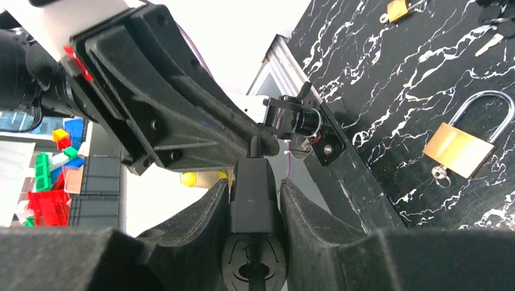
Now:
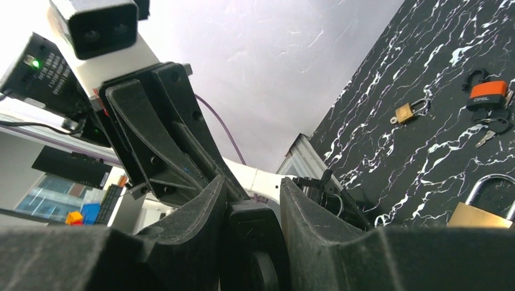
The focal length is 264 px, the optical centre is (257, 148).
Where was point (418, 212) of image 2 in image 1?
[398, 130]
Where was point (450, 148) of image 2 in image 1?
[445, 57]
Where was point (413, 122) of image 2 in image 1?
[407, 21]
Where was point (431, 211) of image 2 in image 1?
[411, 130]
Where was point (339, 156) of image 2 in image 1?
[320, 63]
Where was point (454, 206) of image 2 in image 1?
[436, 126]
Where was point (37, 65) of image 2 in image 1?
moved
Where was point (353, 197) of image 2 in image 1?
[333, 111]
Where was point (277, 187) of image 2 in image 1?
[248, 110]
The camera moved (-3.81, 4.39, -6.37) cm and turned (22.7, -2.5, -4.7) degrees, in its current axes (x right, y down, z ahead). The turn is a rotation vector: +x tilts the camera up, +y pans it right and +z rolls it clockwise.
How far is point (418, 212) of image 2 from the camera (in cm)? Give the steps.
Match in image 1: (398, 130)
Lens distortion: small
With the camera's turn undone = (398, 130) rotated by (-22.7, 2.5, 4.7) degrees = (420, 252)
Shift in y = 252 − 212 = 40 px
Pixels from centre = 252 − 148 = 104 px
Depth = (focal length × move down − pixels from centre × move ahead) ÷ shift = (264 × 4.39 − 104 × (-6.37)) ÷ 40 = (1158.96 − (-662.48)) ÷ 40 = 1821.44 ÷ 40 = 45.5 cm
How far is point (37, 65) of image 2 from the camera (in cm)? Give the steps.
Match in image 1: it moved, so can't triangulate
Estimated depth ≈ 20.2 cm
